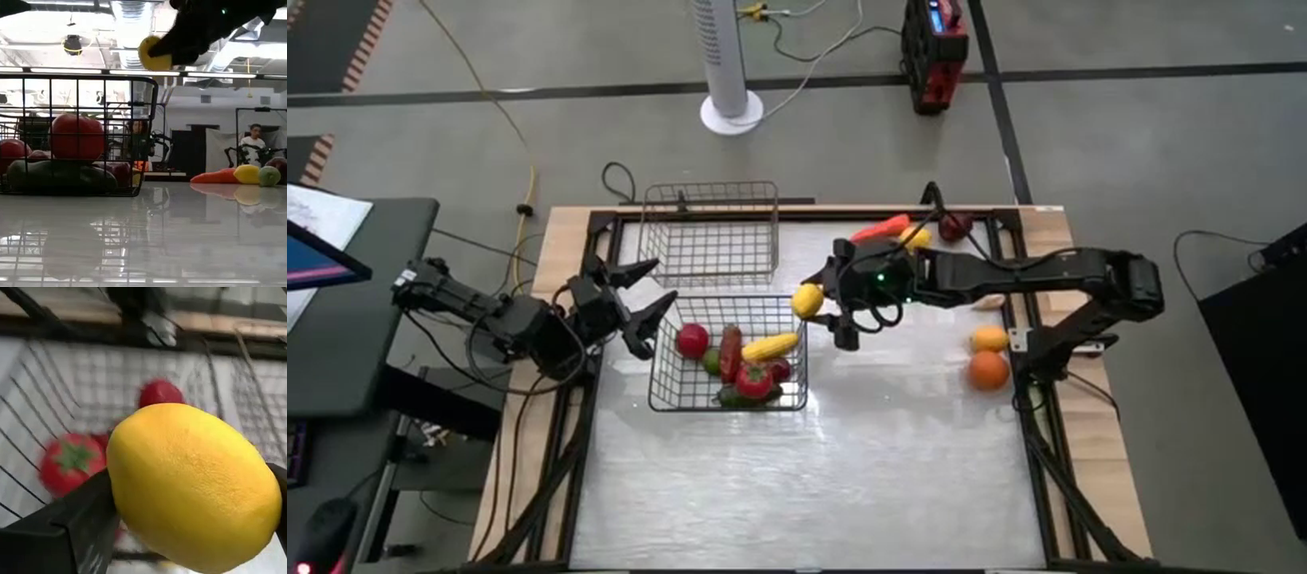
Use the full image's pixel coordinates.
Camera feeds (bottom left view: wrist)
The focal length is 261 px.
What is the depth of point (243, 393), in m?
0.487
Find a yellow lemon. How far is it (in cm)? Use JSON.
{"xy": [189, 485], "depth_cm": 7.8}
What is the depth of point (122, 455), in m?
0.084
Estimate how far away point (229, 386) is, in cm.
49.9
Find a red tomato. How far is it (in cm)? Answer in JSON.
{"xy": [74, 462], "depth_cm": 26.4}
